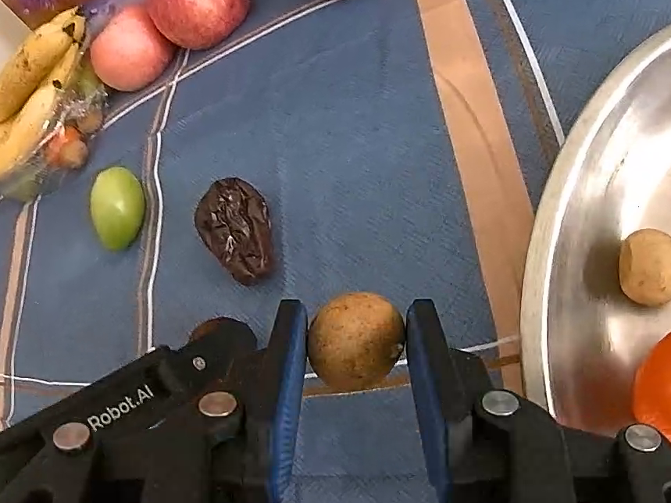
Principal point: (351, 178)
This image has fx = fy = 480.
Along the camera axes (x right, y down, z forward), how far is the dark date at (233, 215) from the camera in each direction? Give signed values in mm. (-56, 12, 225)
